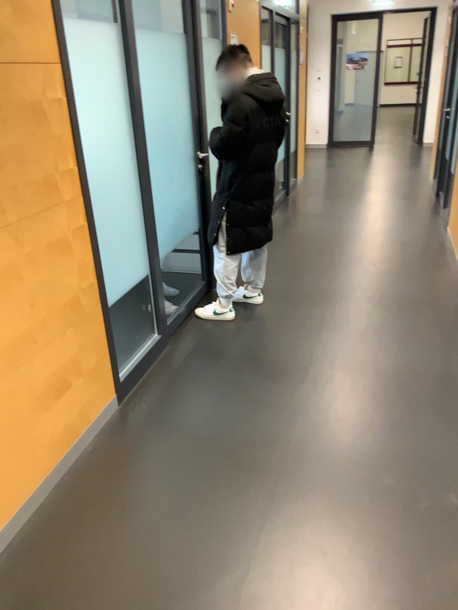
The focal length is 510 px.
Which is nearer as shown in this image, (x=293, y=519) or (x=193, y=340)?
(x=293, y=519)

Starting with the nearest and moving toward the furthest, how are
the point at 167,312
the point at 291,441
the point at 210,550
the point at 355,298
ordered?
the point at 210,550 → the point at 291,441 → the point at 167,312 → the point at 355,298

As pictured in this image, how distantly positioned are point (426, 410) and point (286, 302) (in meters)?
1.41

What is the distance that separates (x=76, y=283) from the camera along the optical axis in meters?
2.15

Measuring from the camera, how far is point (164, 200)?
3764 mm

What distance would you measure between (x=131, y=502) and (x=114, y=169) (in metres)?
1.53

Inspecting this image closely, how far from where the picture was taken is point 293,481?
6.63 ft

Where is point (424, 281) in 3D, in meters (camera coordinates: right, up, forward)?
(1.48, 0.13, 3.82)

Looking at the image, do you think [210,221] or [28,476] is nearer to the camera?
[28,476]

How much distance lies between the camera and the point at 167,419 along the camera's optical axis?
2.43 meters

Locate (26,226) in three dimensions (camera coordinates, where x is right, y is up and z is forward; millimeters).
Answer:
(-718, 256, 1802)

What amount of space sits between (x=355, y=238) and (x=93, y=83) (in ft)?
10.5

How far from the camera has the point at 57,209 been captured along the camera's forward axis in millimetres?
1975

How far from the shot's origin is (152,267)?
111 inches

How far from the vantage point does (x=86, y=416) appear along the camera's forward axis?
231 centimetres

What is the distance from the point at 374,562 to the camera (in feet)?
5.50

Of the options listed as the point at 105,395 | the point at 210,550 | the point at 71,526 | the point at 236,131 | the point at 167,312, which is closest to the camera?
the point at 210,550

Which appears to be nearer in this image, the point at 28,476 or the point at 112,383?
the point at 28,476

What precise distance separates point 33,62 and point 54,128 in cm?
24

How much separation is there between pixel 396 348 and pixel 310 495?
4.22 ft

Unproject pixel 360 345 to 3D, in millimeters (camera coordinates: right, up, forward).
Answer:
(781, -279, 2992)

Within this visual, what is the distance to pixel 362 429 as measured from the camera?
2.30 metres

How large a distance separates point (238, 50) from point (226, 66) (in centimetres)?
14
